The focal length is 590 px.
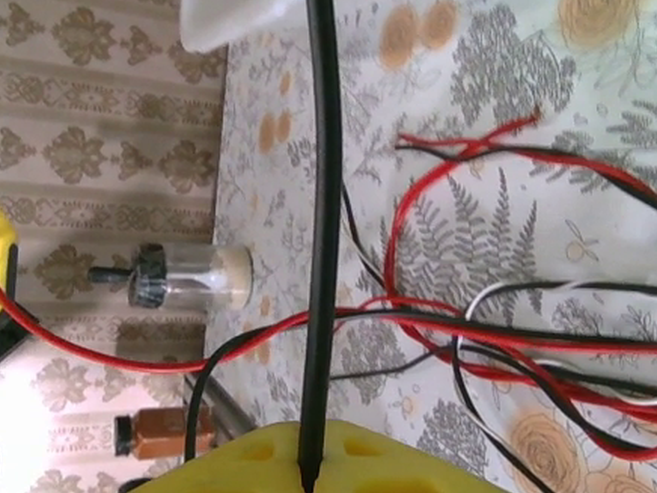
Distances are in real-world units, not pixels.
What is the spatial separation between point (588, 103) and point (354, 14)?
0.724ft

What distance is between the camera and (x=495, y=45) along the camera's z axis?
0.958ft

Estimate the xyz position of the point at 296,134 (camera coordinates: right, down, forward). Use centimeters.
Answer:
(-2.8, -9.5, 49.9)

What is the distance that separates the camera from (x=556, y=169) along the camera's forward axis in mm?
257

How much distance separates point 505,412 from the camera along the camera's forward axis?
0.914ft

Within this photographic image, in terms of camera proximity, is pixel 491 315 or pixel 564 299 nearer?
pixel 564 299

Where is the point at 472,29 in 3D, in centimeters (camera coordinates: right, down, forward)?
(7.5, -11.4, 30.7)

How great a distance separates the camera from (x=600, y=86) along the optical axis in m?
0.239

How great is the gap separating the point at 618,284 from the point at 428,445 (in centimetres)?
14.8

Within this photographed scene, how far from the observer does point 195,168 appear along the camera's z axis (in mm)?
755

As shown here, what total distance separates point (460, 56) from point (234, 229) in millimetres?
369

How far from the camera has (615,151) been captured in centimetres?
23.3

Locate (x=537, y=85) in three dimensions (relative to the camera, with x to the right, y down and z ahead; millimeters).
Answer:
(94, -73, 268)

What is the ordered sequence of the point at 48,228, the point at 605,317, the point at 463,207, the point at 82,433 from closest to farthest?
the point at 605,317 < the point at 463,207 < the point at 48,228 < the point at 82,433

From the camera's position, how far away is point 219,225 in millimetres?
675

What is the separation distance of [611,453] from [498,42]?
0.190m

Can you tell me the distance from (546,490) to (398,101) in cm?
22.7

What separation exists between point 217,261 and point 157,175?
0.746ft

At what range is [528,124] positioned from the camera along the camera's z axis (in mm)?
272

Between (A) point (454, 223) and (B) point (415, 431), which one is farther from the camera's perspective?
(B) point (415, 431)

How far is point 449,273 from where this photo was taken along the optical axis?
31.7 centimetres

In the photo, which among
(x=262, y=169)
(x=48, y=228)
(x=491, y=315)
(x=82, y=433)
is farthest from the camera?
(x=82, y=433)

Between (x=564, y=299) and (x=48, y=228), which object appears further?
(x=48, y=228)
